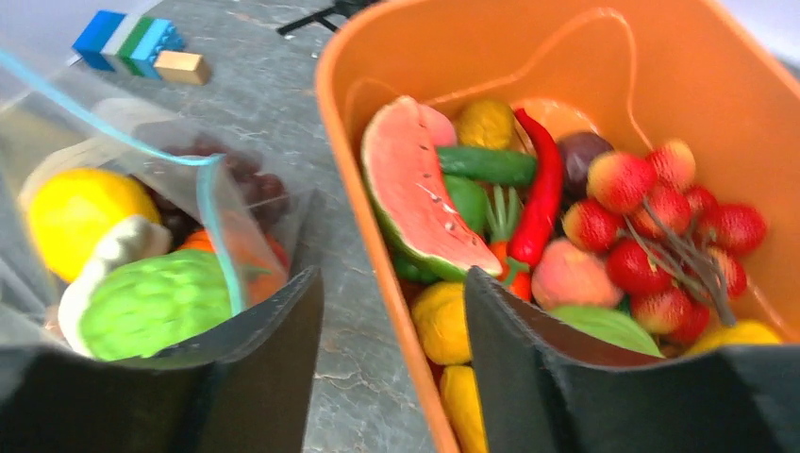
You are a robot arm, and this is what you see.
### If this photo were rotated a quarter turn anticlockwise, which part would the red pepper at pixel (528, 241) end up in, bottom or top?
Top

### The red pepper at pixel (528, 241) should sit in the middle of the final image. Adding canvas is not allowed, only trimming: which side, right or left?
Left

